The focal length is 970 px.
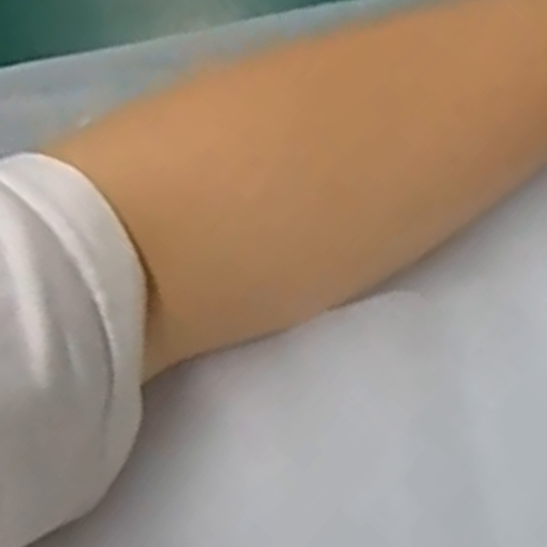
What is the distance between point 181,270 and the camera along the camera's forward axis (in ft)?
0.963

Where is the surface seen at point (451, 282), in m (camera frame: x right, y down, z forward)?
(0.059, 0.003, 0.322)

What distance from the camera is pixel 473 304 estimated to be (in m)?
0.319

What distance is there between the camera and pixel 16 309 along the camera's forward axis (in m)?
0.250

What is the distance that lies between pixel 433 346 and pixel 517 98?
0.086 metres

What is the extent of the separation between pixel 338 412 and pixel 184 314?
0.199 feet

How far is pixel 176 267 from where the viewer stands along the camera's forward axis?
11.53 inches

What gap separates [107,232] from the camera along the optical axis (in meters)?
0.275

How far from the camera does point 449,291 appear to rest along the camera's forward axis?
321 mm

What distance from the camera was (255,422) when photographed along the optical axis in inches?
12.63

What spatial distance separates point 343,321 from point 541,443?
2.91 inches

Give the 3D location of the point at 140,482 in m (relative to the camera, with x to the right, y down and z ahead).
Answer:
(-0.039, 0.063, 0.317)

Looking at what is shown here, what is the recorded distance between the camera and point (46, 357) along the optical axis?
25.1 cm

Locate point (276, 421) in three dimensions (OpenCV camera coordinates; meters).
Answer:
(0.002, 0.047, 0.321)

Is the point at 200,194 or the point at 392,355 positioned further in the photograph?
the point at 392,355

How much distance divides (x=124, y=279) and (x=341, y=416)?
8.9cm

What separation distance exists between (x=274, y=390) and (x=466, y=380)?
0.062 metres

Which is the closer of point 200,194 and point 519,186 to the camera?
point 200,194

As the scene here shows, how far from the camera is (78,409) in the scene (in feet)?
0.858

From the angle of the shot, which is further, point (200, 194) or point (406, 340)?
point (406, 340)

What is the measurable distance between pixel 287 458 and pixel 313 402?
0.019 meters
